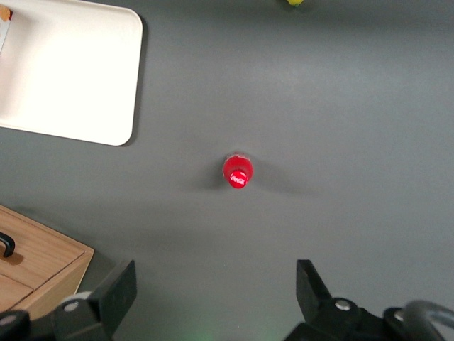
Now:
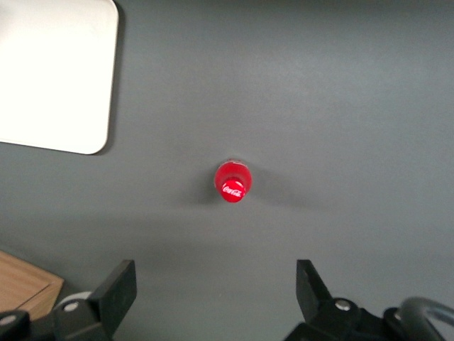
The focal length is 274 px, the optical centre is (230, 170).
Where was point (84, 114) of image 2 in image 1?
[112, 111]
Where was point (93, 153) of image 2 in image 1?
[120, 145]
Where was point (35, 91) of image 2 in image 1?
[71, 91]
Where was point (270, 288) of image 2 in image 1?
[266, 260]
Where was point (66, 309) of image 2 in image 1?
on the gripper
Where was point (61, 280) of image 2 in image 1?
[92, 250]
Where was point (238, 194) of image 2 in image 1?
[242, 182]
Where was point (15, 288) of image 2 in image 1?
[58, 254]
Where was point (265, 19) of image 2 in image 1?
[268, 33]
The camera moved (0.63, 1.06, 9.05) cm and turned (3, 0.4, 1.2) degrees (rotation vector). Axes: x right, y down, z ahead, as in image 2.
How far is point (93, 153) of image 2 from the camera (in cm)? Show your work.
In image 1: (120, 145)
Lens distortion: small
With the camera's turn undone = (120, 145) rotated by (-3, -0.4, -1.2) degrees = (118, 162)
Parallax in x = 118 - 93 = 25 px
Pixels from centre = 118 - 230 = -112 px
Depth = (focal length * move right - pixels from centre * move ahead) / parallax = (274 * 0.63 - (-112) * 9.05) / 25 = (172.62 - (-1013.6)) / 25 = 1186.22 / 25 = 47.4 cm
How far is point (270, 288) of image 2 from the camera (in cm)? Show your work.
In image 1: (266, 260)
Lens distortion: small
With the camera's turn undone = (266, 260) rotated by (-3, -0.4, -1.2) degrees = (267, 275)
Parallax in y = 275 - 288 = -13 px
Pixels from centre = 275 - 170 = 105 px
Depth = (focal length * move down - pixels from centre * move ahead) / parallax = (274 * 1.06 - 105 * 9.05) / (-13) = (290.44 - 950.25) / (-13) = -659.81 / (-13) = 50.8 cm
